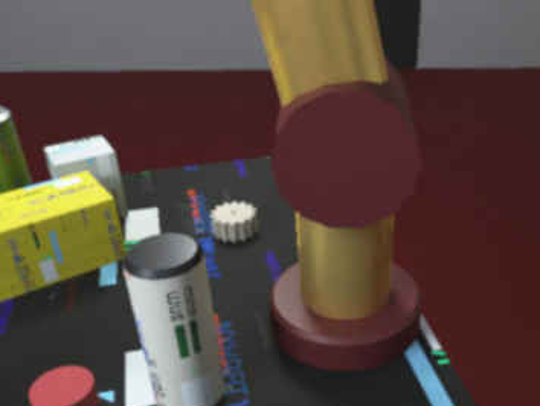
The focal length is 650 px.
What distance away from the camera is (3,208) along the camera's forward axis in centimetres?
64.6

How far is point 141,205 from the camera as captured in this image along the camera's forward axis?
784mm

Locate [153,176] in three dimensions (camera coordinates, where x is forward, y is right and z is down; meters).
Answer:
(0.851, -0.145, -0.032)

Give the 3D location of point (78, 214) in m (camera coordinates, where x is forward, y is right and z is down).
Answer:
(0.639, -0.179, 0.013)

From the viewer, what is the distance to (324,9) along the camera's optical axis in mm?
406

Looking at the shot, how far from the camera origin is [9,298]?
634 millimetres

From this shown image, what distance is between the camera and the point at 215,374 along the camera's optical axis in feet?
1.568

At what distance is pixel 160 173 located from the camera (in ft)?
2.812

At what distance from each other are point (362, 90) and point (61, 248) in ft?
1.190

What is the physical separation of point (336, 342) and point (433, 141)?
2.415 metres

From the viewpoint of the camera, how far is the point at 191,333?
44.5 cm

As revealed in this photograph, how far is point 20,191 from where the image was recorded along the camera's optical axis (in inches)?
26.59

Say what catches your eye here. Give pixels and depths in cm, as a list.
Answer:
- gear (234, 222): 69.3 cm
